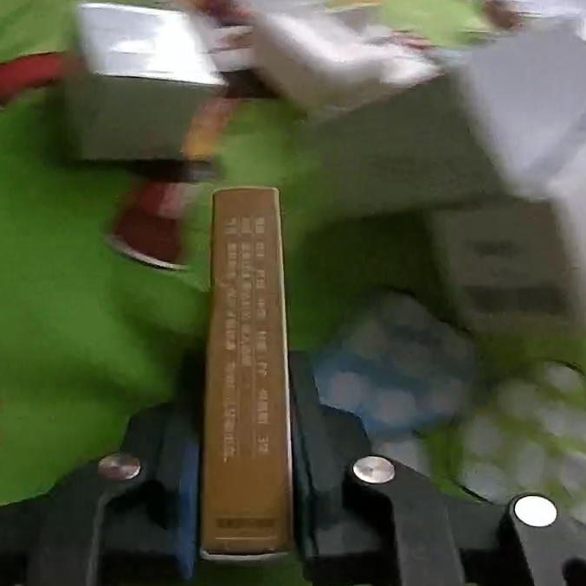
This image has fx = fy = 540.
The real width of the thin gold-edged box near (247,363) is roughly 1.5 centimetres.
